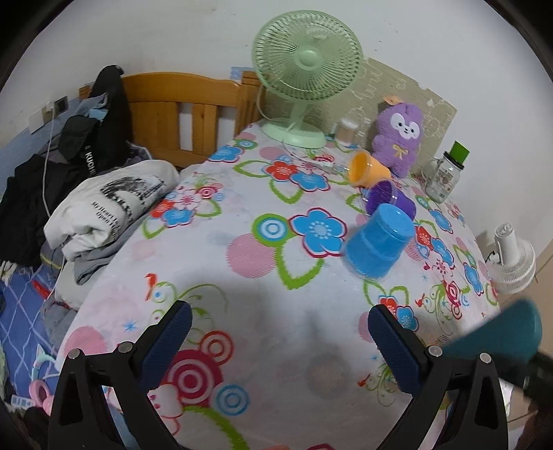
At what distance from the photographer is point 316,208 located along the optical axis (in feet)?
1.04

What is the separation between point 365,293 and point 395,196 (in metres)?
0.15

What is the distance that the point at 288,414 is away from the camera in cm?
13.5

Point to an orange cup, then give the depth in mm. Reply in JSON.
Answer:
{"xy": [366, 170], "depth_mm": 348}

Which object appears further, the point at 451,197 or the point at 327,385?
the point at 451,197

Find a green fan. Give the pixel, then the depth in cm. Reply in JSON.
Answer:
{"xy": [304, 73], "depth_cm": 30.4}

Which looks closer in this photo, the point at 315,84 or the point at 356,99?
the point at 315,84

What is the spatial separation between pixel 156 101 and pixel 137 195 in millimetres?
441

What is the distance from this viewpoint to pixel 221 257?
22.5cm

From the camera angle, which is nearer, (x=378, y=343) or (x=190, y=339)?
(x=378, y=343)

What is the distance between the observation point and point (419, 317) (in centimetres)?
22.2

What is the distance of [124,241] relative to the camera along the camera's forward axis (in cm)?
34.0

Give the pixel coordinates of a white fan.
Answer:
(512,260)

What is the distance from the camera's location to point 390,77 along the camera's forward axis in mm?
394

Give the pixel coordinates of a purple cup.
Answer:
(389, 199)

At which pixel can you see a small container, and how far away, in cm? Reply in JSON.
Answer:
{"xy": [346, 130], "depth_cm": 51.0}

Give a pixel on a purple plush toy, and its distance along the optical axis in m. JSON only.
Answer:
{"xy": [401, 138], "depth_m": 0.435}

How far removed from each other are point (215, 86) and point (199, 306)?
0.62 metres

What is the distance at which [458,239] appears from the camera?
0.38 metres

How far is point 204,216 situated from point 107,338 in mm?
186

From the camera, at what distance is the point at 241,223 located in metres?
0.27

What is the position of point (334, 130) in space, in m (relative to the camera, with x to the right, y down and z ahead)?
(0.164, -0.327, 0.550)

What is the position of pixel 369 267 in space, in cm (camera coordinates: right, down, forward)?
(10.8, 3.0, 23.2)
